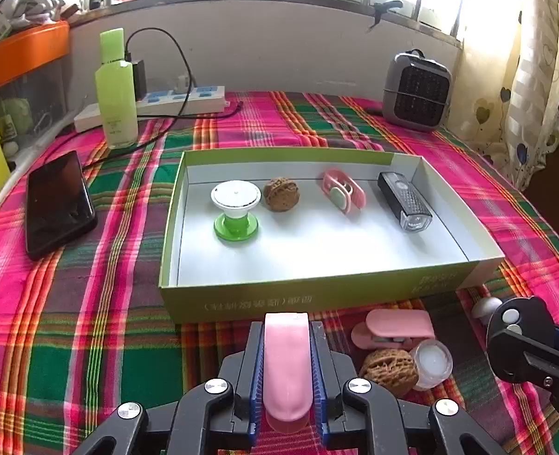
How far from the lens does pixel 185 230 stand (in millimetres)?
209

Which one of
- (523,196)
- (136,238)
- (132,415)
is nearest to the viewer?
(132,415)

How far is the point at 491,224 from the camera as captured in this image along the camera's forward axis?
0.850 ft

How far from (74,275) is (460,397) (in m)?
0.28

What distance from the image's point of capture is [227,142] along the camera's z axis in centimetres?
32.3

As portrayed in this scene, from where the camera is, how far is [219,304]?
14.4 cm

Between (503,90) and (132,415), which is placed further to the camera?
(503,90)

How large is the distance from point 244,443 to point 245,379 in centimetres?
2.2

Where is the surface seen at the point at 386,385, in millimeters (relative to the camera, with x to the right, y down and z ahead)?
(51, 74, 114)

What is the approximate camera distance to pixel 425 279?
0.16 metres

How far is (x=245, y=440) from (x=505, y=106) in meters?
0.89

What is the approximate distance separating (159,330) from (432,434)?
5.80 inches

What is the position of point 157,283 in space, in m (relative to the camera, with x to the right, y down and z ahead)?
(-0.080, 0.035, 0.173)

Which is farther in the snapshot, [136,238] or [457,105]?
[457,105]

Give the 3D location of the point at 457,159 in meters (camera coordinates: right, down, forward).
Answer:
(0.282, -0.116, 0.386)

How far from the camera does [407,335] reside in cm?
13.6

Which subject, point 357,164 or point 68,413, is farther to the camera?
point 357,164

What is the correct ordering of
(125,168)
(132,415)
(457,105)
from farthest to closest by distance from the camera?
(457,105)
(125,168)
(132,415)

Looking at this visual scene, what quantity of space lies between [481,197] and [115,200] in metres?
0.42

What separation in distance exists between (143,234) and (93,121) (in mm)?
305

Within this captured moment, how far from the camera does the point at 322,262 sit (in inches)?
7.80

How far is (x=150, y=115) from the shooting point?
0.36m

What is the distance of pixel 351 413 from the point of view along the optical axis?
0.214 feet
